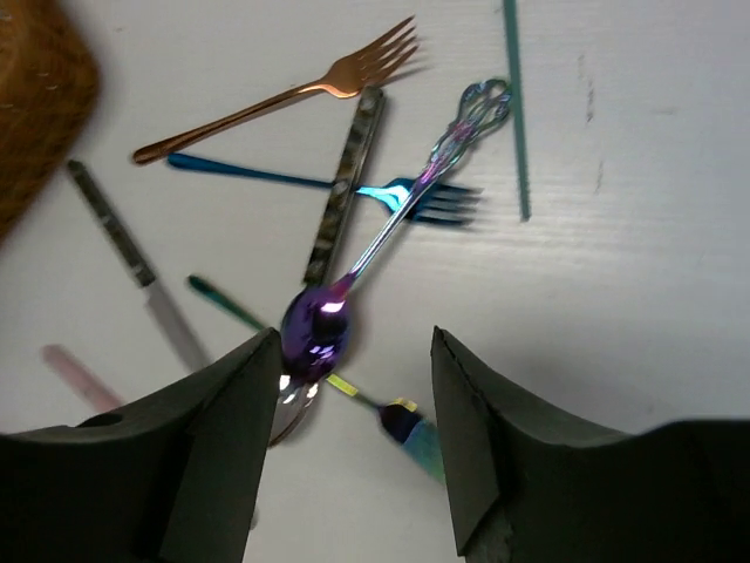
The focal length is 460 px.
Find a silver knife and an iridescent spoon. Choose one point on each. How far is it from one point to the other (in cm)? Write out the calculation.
Silver knife: pixel (159, 304), depth: about 31.0 cm
Iridescent spoon: pixel (316, 323), depth: about 24.8 cm
Difference in the image plane: about 11.5 cm
Depth difference = 31.0 - 24.8 = 6.2 cm
Distance = sqrt(difference in the image plane^2 + depth difference^2) = sqrt(11.5^2 + 6.2^2) = 13.1 cm
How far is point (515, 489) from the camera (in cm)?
6.5
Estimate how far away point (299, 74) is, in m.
0.273
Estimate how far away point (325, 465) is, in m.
0.273
